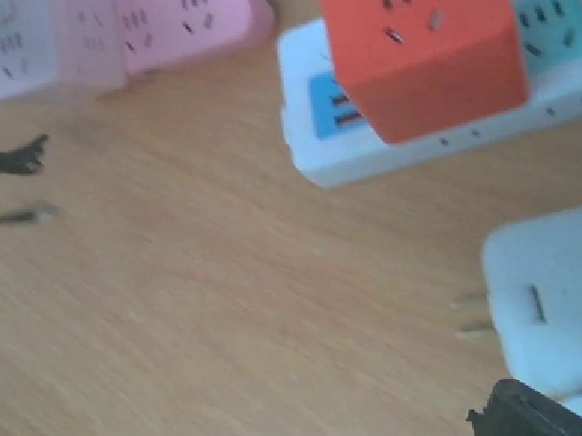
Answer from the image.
- Does the white plug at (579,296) sit left of your fingertips? (yes/no)
- no
- Moving forward 4 centimeters, would the gripper's fingertips go farther than the white plug? (yes/no)
- no
